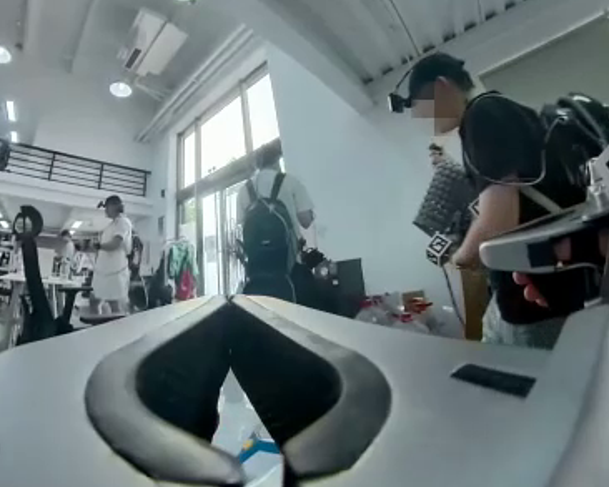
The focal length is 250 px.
(1) In terms of depth, which comes first from the camera: point 113,110 or point 122,4? Answer in a sentence.
Solution: Pretty sure it's point 122,4.
(2) Now find how far point 113,110 is from point 218,183. Tell me briefly.
Solution: Just about 4.3m.
(3) What is the depth value of point 142,143? Answer in a sentence.
Solution: The depth is 5.8m.
(4) Can you tell how far point 195,113 is from the camera? Tell me briefly.
Solution: 5.1m, roughly.
(5) How much distance separates the camera from point 32,47? Tell me briefly.
Solution: 2.5m, roughly.
